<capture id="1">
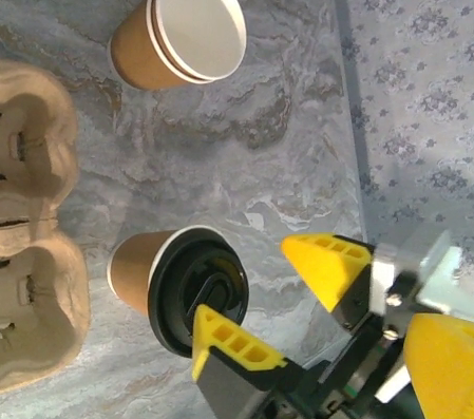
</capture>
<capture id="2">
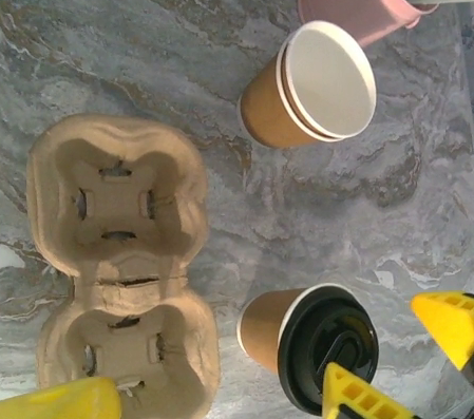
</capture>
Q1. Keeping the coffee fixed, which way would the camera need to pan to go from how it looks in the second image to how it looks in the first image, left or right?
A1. Right.

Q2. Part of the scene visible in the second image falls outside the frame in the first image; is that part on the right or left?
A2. Left.

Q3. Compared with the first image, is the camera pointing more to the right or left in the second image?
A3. Left.

